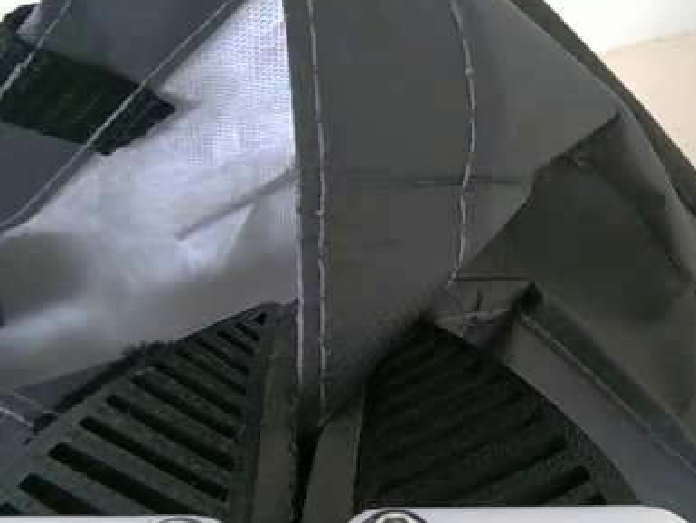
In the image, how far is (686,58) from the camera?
0.486 meters

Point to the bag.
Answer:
[385, 156]

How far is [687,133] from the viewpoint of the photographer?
1.527 feet

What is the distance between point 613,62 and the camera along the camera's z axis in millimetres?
535

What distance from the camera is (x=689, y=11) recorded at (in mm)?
470
